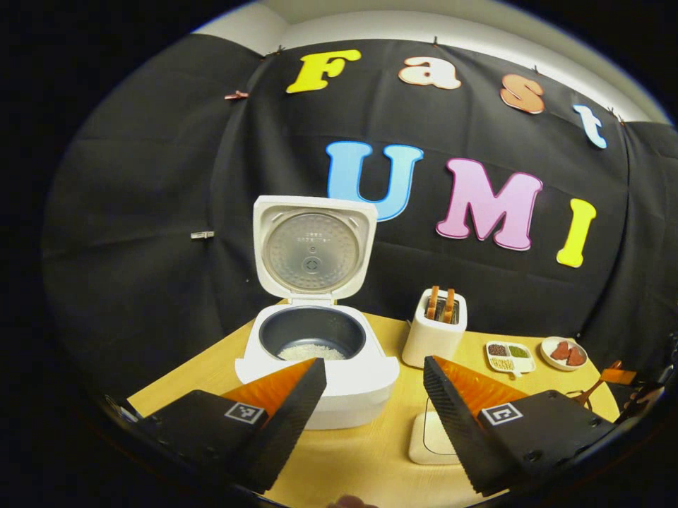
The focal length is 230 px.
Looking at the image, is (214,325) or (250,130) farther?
(214,325)

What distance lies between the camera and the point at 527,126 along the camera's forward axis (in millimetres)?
452

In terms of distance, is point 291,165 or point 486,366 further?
point 291,165

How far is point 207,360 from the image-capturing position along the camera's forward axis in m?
0.42

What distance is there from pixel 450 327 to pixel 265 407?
0.42m

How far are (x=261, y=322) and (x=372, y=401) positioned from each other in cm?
26.0

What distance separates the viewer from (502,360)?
0.42 m

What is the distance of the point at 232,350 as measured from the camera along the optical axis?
0.47 meters

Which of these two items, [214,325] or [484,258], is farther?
[214,325]

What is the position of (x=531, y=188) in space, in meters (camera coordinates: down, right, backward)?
(-0.250, 0.605, -0.500)

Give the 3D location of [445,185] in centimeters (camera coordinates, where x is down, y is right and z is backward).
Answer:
(-25.0, 32.5, -62.1)

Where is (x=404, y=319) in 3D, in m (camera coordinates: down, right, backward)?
(0.262, 0.223, -0.732)

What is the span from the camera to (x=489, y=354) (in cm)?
45.9

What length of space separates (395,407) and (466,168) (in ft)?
2.49

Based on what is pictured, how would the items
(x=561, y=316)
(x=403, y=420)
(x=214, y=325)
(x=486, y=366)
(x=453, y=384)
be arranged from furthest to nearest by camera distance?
(x=214, y=325)
(x=561, y=316)
(x=486, y=366)
(x=403, y=420)
(x=453, y=384)

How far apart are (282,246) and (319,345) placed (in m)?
0.26

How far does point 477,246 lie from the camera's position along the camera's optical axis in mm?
616

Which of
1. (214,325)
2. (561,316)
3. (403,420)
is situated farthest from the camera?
(214,325)

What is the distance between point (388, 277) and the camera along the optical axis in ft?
2.37

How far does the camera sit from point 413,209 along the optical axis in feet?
2.19

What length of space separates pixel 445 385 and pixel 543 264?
0.76 m

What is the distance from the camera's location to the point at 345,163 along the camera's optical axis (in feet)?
2.30

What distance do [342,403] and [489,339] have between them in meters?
0.59
